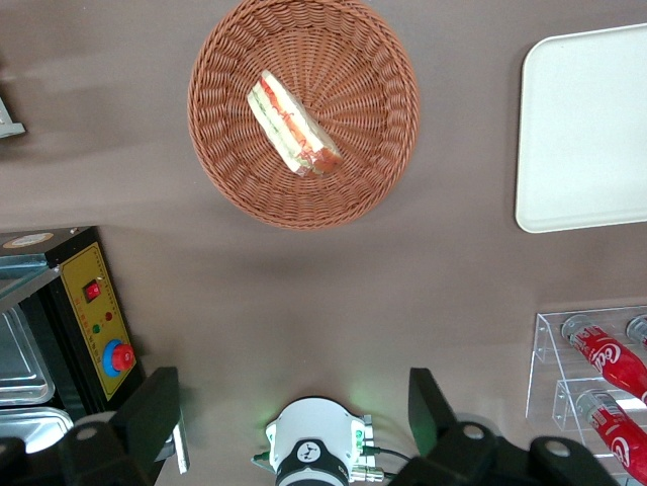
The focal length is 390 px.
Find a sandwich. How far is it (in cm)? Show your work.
Pixel: (294, 123)
Edges: (271, 142), (306, 112)
Apparent size = √((306 − 271)² + (142 − 112)²) = 46 px
Actual size ≈ 5.4 cm
Distance from the camera = focal length × actual size ÷ apparent size = 390 × 5.4 ÷ 46 = 45.8 cm
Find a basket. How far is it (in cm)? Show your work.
Pixel: (227, 67)
Edges: (188, 114), (419, 114)
Apparent size = 419 − 188 = 231 px
Actual size ≈ 29.1 cm
Distance from the camera = focal length × actual size ÷ apparent size = 390 × 29.1 ÷ 231 = 49.1 cm
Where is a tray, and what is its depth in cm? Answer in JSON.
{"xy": [585, 131], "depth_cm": 54.3}
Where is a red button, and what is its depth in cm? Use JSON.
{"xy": [122, 357], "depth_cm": 64.4}
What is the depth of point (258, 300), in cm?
65.8
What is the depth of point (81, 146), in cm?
56.8
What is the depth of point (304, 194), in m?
0.57
